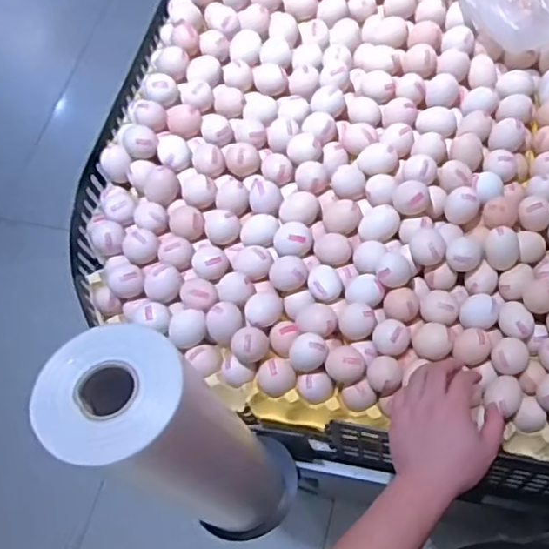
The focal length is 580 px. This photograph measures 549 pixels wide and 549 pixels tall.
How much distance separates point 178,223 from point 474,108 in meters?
0.428

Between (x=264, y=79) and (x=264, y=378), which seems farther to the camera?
(x=264, y=79)

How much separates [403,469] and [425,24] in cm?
64.4

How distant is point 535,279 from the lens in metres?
0.663

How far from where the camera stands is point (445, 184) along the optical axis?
2.400 feet

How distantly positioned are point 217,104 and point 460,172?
37.7 centimetres

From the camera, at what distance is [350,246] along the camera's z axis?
2.478 feet

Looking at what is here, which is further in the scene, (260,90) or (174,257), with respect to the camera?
(260,90)

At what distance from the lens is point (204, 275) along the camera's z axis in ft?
2.495

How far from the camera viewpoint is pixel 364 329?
688 mm

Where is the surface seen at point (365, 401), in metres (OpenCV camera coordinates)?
(0.110, 0.152, 0.673)

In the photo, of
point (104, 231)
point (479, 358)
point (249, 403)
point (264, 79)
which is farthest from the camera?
point (264, 79)

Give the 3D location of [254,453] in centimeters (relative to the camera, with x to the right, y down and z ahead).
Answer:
(-1.7, 18.6, 60.6)

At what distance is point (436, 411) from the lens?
22.16 inches

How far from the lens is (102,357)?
16.82 inches

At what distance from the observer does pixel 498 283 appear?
682 millimetres

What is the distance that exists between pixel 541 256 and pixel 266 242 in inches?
13.96

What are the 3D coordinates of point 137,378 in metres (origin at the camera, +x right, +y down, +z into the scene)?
(-0.086, 0.071, 0.414)

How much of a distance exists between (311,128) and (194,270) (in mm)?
251

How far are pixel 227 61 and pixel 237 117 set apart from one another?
0.098 metres

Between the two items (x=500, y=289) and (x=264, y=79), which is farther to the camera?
(x=264, y=79)

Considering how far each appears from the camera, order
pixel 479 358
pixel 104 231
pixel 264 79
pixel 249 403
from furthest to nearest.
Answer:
pixel 264 79 → pixel 104 231 → pixel 249 403 → pixel 479 358

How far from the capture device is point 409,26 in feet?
2.884
